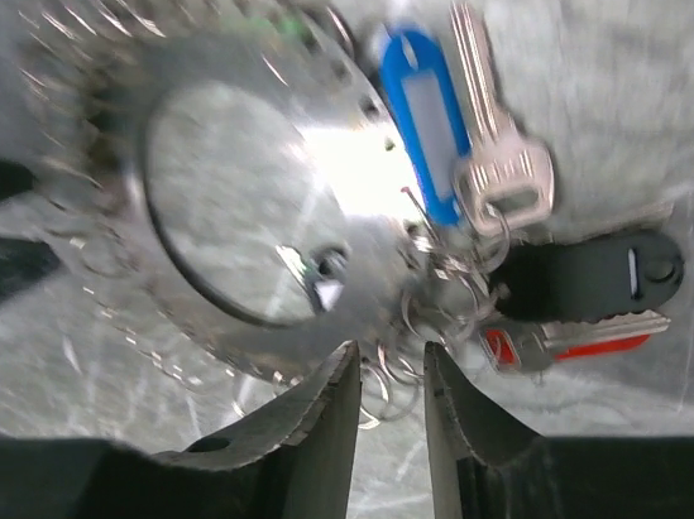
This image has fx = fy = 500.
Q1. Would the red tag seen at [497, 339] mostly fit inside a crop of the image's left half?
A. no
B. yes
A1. A. no

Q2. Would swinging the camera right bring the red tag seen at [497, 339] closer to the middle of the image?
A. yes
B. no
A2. A. yes

